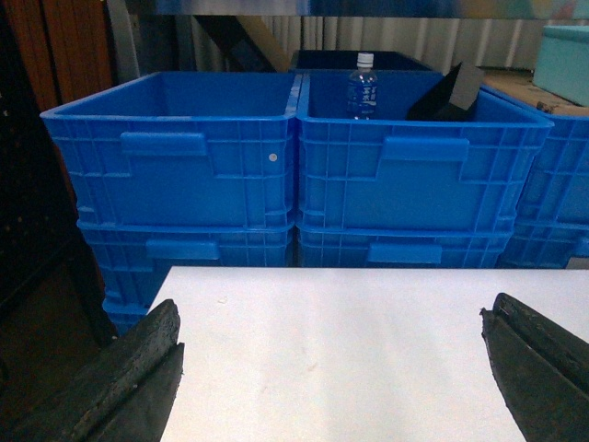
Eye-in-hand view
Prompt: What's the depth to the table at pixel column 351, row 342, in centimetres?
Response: Roughly 42.3 cm.

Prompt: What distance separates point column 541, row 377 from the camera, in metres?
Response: Roughly 0.078 m.

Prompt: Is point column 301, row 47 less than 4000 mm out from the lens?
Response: Yes.

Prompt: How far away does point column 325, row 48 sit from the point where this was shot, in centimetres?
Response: Roughly 185.4 cm.

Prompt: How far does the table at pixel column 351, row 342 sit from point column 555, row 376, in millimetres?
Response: Roughly 362 mm.

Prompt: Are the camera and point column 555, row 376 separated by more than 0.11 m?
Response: No.

